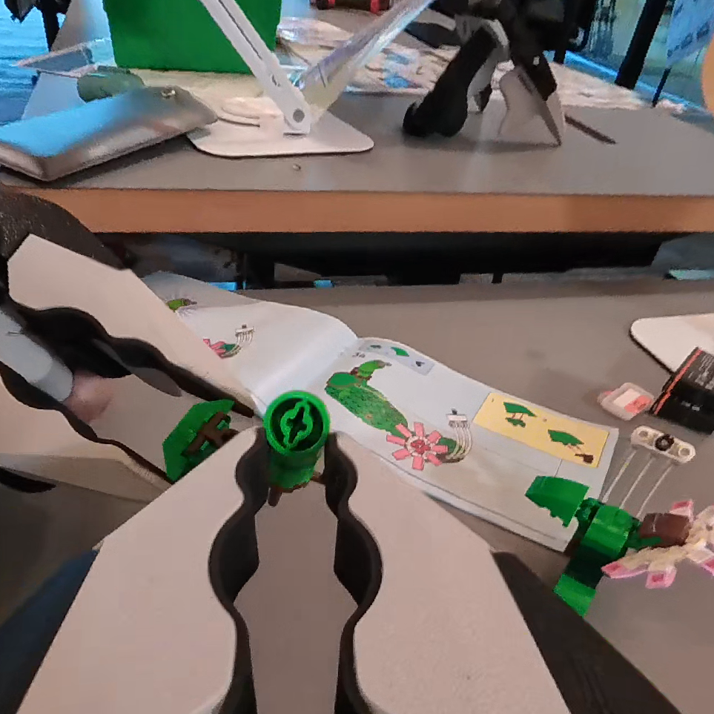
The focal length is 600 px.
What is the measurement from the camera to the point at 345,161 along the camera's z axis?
0.572m

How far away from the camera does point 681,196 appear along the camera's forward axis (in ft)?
1.966

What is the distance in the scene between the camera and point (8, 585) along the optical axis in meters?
0.247

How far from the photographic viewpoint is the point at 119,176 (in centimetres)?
47.3

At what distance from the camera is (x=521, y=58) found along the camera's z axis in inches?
25.39

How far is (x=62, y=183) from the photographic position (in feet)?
1.465

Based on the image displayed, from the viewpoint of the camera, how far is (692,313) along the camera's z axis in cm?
58.5

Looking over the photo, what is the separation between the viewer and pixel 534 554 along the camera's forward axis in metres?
0.314

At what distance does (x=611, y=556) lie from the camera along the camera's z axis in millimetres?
275
